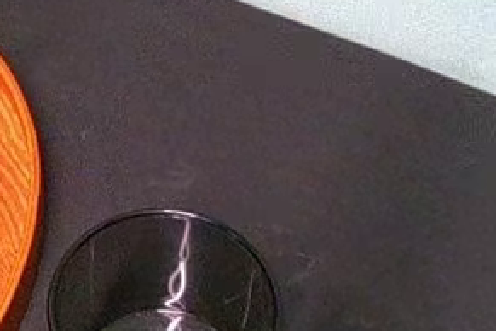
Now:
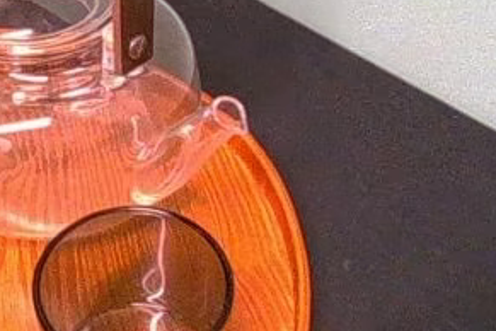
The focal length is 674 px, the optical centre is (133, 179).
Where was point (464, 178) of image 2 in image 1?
[188, 38]
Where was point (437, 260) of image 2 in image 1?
[166, 113]
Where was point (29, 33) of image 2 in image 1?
out of view
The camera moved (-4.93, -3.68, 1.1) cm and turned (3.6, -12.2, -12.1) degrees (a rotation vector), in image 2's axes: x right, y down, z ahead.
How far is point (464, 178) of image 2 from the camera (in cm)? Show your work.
Same point in image 1: (188, 38)
Lens distortion: small
Corrected for the turn = (188, 38) rotated by (-3.6, 12.2, 12.1) degrees = (360, 107)
Parallax in x = 360 - 464 = -104 px
Pixels from centre = 360 - 133 = 227 px
Depth = (focal length * move right - pixels from centre * move ahead) / parallax = (674 * (-4.93) - 227 * 1.1) / (-104) = (-3322.82 - 249.7) / (-104) = -3572.52 / (-104) = 34.4 cm
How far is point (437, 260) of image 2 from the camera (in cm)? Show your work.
Same point in image 1: (166, 113)
Lens distortion: small
Corrected for the turn = (166, 113) rotated by (-3.6, 12.2, 12.1) degrees = (321, 178)
Parallax in x = 321 - 437 = -116 px
Pixels from centre = 321 - 133 = 188 px
Depth = (focal length * move right - pixels from centre * move ahead) / parallax = (674 * (-4.93) - 188 * 1.1) / (-116) = (-3322.82 - 206.8) / (-116) = -3529.62 / (-116) = 30.4 cm
